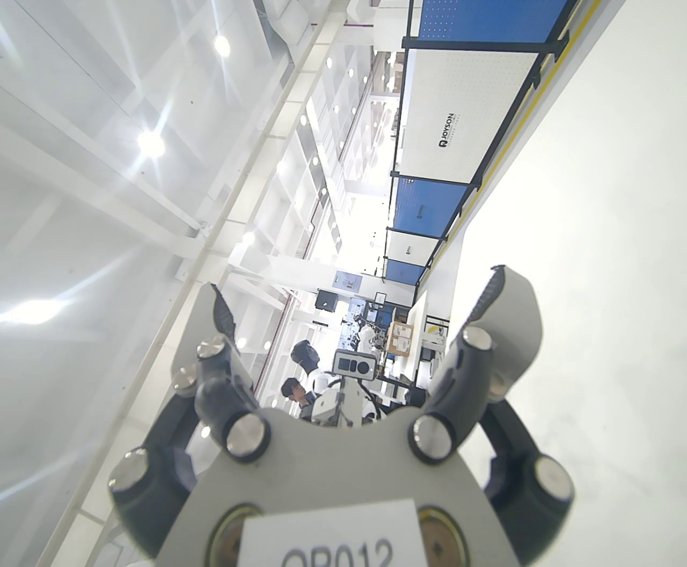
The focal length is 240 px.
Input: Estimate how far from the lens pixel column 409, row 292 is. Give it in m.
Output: 3.92 m
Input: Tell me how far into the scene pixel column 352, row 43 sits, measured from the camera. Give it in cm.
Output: 425 cm
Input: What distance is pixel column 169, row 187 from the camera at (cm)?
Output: 300 cm
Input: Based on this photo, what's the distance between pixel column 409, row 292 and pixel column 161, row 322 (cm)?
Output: 364 cm
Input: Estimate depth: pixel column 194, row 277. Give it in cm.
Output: 335 cm
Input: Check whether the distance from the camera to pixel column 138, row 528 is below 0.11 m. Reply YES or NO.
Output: YES
